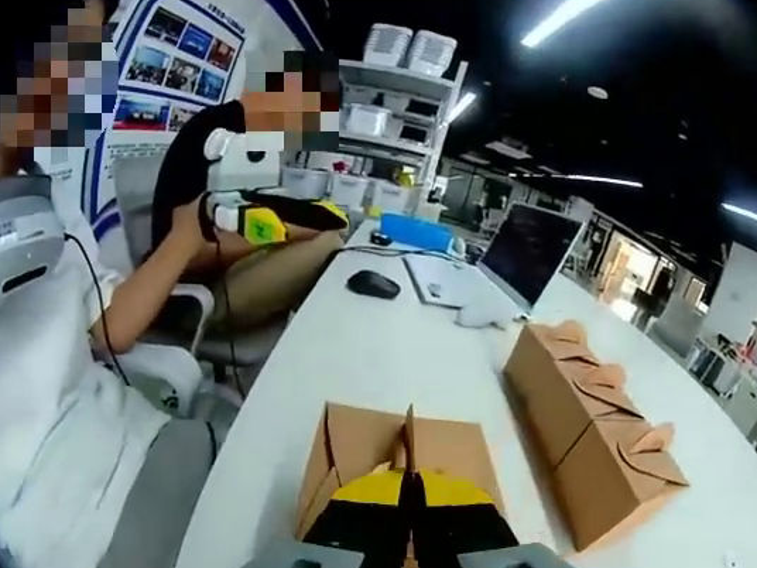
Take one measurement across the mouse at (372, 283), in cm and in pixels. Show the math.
Actual size ≈ 9.8 cm
Edges: (349, 279), (400, 289)
Size in the image = √((400 - 349)² + (289 - 279)²) = 52 px
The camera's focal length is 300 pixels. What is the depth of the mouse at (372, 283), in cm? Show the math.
Depth = focal length · actual size / size in the image = 300 · 9.8 / 52 = 56.5 cm
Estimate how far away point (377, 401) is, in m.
0.303
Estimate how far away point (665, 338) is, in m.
1.950
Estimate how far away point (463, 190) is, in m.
5.494
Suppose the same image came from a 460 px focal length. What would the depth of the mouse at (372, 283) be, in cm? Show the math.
Depth = focal length · actual size / size in the image = 460 · 9.8 / 52 = 86.7 cm
